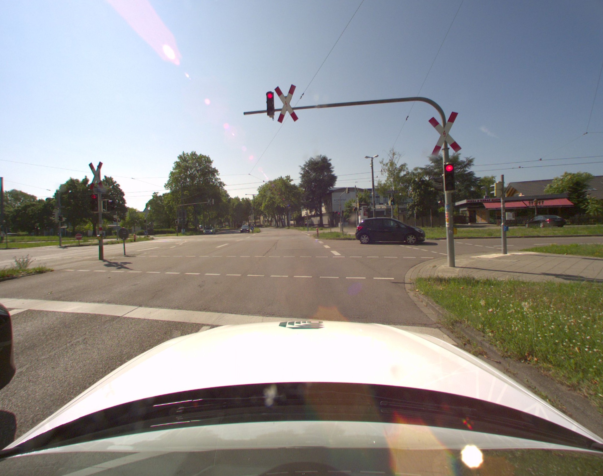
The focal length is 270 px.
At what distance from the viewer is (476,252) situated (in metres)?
11.8

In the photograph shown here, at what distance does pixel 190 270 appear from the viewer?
8.67m

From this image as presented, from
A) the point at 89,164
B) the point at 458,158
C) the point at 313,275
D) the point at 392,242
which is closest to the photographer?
the point at 313,275

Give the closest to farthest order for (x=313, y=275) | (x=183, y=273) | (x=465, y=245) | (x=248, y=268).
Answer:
(x=313, y=275) < (x=183, y=273) < (x=248, y=268) < (x=465, y=245)

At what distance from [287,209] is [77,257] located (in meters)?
58.9

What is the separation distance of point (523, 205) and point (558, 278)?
39.8 meters

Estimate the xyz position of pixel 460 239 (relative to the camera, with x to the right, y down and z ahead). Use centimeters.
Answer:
(987, 9, 1692)

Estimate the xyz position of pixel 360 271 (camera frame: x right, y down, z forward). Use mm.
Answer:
(1712, 959, 7982)

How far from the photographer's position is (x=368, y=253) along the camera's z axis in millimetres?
11860

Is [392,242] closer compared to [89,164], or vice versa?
[89,164]

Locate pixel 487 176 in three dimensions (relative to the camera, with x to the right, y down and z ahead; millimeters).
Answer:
(48691, -16141, 70436)

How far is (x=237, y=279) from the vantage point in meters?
7.21

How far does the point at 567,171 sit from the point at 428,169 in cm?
3187

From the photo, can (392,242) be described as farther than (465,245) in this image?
Yes

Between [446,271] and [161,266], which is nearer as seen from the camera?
[446,271]

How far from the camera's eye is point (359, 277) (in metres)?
7.21

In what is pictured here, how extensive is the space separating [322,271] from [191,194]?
53.2 metres

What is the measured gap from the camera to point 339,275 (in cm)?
746

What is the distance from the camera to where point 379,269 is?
825 cm

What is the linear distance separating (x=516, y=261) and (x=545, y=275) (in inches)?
104

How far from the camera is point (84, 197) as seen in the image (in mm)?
50811

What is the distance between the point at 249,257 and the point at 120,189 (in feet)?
201

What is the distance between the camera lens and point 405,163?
151 feet
